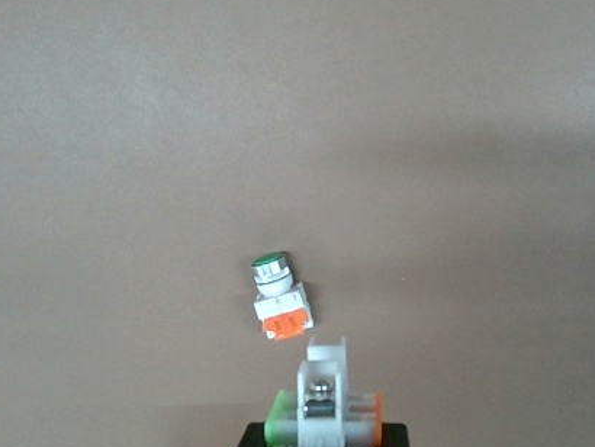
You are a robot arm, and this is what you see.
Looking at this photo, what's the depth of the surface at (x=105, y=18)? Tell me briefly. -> The surface at (x=105, y=18) lies at roughly 43.0 cm from the camera.
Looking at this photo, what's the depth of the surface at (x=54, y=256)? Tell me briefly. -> The surface at (x=54, y=256) lies at roughly 46.5 cm from the camera.
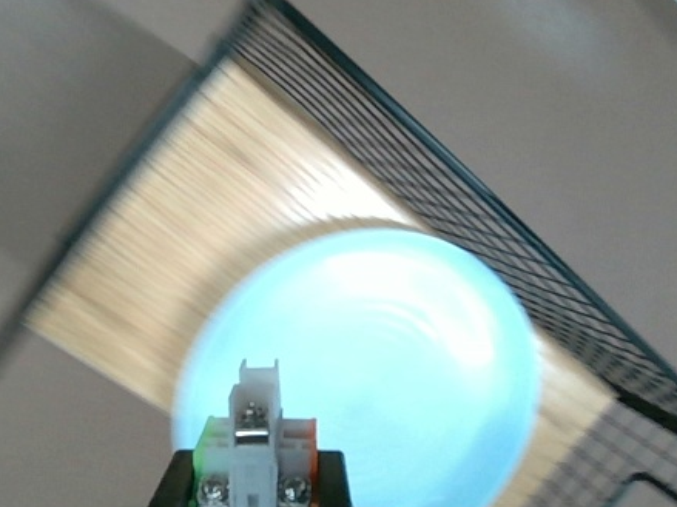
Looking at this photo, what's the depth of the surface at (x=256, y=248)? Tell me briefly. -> The surface at (x=256, y=248) lies at roughly 27.6 cm from the camera.
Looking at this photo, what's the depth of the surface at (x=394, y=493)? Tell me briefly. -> The surface at (x=394, y=493) lies at roughly 32.3 cm from the camera.
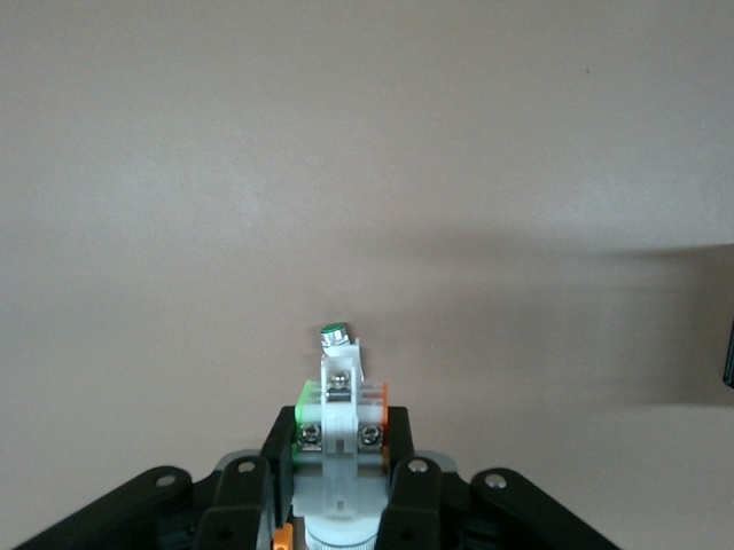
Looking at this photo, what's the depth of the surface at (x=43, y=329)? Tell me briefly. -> The surface at (x=43, y=329) lies at roughly 46.7 cm from the camera.
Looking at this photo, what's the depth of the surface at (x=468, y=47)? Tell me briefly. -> The surface at (x=468, y=47) lies at roughly 43.6 cm from the camera.
